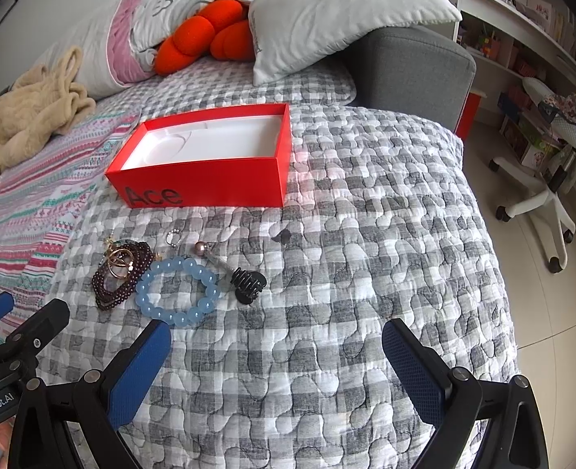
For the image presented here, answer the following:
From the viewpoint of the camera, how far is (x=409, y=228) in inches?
8.12

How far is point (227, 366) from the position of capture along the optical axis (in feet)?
0.489

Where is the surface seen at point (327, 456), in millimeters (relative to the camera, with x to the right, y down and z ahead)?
(26, 137, 110)

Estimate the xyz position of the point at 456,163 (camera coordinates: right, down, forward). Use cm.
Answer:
(22.4, -9.7, 27.0)

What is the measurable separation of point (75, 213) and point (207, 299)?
337 millimetres

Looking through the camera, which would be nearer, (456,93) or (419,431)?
(419,431)

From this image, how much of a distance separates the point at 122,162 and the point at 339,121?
0.270 m

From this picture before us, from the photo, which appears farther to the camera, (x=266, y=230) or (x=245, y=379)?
(x=266, y=230)

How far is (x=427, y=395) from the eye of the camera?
2.39 inches

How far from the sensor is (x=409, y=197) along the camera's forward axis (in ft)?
0.742

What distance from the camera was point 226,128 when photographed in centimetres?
24.6

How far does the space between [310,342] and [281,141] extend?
0.157 meters

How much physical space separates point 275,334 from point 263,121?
0.661 ft

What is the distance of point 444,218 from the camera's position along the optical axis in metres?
0.210

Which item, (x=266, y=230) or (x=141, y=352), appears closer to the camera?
(x=141, y=352)

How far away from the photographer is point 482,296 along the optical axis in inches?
6.50

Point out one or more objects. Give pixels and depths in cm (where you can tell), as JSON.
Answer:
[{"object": "blue bead bracelet", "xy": [179, 292]}, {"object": "quilted bedspread", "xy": [368, 227], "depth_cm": 20.8}, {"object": "pearl-headed pin", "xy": [201, 249], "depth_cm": 20.1}, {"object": "small silver ring", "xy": [171, 236]}]

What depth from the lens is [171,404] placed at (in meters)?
0.132
